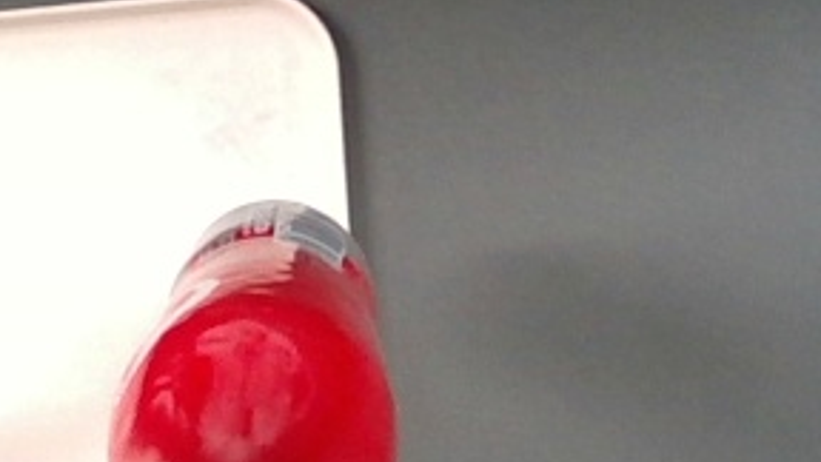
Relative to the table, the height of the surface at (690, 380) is 0.0 cm.
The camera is 43.7 cm above the table.
